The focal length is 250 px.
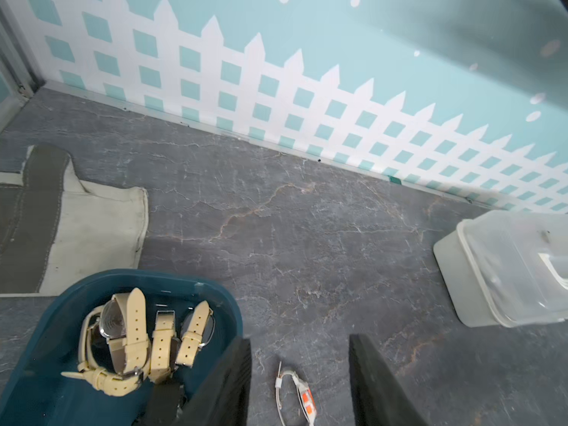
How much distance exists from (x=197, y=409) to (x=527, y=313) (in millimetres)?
452

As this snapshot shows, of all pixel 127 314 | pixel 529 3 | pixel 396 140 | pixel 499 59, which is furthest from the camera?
pixel 396 140

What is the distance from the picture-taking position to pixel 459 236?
0.406 m

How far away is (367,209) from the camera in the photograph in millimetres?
469

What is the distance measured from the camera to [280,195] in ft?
1.395

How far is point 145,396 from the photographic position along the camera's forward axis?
0.862 ft

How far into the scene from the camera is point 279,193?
16.76 inches

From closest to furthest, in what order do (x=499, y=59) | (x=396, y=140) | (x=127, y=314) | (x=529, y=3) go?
1. (x=127, y=314)
2. (x=529, y=3)
3. (x=499, y=59)
4. (x=396, y=140)

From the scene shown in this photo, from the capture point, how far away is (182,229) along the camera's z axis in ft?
1.159

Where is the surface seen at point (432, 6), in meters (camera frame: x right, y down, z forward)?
(0.189, -0.246, 0.308)

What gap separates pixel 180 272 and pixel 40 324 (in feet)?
0.427

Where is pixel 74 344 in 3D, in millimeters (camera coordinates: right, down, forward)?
(-199, 117, 256)

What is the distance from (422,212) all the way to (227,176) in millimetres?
392

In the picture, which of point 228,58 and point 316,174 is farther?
point 316,174

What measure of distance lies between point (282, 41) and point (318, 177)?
0.694 feet

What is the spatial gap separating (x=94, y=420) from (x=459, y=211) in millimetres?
666

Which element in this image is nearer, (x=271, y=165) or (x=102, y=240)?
(x=102, y=240)

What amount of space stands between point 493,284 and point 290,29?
44.8 cm

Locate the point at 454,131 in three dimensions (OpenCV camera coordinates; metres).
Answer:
(0.321, -0.144, 0.460)

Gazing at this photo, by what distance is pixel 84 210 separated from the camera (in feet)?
1.057

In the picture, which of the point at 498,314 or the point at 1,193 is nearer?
the point at 1,193

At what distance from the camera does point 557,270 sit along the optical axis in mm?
351

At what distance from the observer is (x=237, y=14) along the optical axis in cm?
33.1
